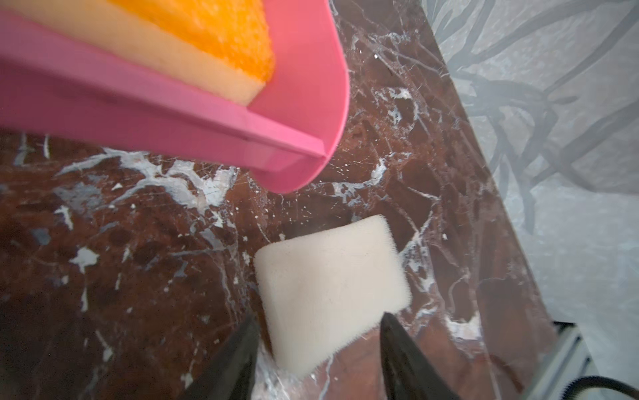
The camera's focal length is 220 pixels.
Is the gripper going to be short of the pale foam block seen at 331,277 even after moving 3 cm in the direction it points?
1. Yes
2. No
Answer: 1
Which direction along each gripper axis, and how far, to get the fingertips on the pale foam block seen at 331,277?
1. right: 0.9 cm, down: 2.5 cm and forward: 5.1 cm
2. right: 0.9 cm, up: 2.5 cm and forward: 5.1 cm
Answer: 1
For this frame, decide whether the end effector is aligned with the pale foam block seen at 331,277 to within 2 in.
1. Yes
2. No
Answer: 1
